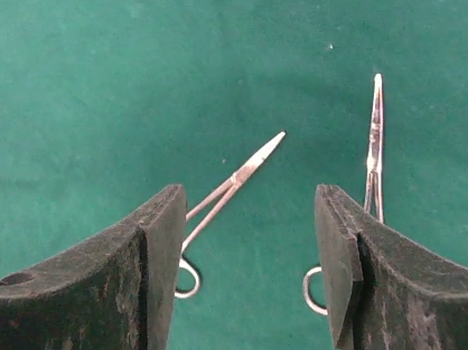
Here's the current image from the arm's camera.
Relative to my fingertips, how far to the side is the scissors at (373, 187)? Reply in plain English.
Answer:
Centering the tool tip on the scissors at (373, 187) calls for a sideways translation of 5.5 cm to the right.
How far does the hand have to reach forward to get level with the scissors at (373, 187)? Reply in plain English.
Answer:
In the gripper's forward direction, the gap from the tips to the scissors at (373, 187) measures 3.0 cm.
